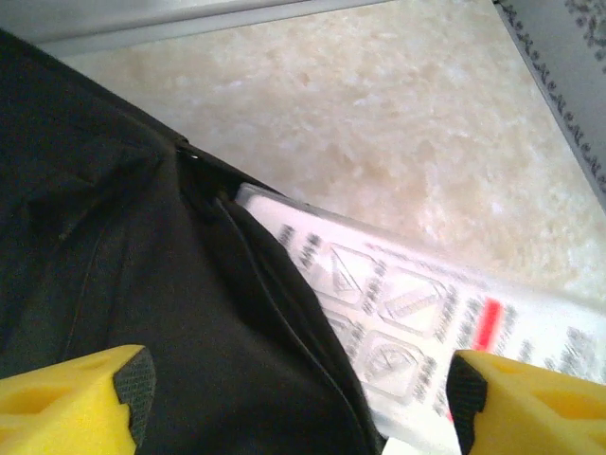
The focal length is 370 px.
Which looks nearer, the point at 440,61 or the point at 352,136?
the point at 352,136

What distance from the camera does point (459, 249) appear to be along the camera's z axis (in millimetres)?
456

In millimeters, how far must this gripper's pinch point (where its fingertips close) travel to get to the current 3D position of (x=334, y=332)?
74

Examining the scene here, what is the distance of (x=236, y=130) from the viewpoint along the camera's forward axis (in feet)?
1.335

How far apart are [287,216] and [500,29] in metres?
0.590

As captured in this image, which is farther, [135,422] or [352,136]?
[352,136]

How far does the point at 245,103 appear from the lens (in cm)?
41.8

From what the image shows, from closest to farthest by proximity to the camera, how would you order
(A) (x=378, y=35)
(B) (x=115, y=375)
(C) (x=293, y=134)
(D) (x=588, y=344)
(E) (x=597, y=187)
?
(B) (x=115, y=375)
(D) (x=588, y=344)
(C) (x=293, y=134)
(A) (x=378, y=35)
(E) (x=597, y=187)

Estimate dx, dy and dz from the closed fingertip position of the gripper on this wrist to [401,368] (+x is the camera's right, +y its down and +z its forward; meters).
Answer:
(0.044, 0.025, 0.066)

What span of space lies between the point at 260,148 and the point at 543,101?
457 millimetres

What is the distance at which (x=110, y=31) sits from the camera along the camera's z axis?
40.5cm

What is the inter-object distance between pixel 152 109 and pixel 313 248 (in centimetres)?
29.5

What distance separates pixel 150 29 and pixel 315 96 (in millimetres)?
200

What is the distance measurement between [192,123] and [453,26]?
0.418 meters

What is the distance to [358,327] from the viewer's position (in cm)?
16.4

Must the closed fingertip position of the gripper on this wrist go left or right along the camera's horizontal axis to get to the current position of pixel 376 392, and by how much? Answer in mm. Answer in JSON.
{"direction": "right", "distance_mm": 34}

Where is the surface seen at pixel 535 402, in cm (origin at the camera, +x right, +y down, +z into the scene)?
(4.2, 3.0, 6.5)

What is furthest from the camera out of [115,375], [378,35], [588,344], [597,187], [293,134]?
[597,187]

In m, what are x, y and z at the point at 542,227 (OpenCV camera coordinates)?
(0.335, -0.004, 0.504)

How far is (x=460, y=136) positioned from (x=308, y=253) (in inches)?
16.20

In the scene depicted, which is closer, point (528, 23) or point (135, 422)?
point (135, 422)

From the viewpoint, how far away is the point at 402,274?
0.167 m

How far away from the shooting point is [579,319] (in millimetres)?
153

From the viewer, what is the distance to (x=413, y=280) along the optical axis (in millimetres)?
165

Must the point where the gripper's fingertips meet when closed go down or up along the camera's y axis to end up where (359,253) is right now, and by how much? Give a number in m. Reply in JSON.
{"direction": "up", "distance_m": 0.024}

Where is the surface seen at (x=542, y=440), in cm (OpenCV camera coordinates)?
(4.0, 3.4, 6.0)

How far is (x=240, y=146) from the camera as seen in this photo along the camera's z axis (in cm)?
40.5
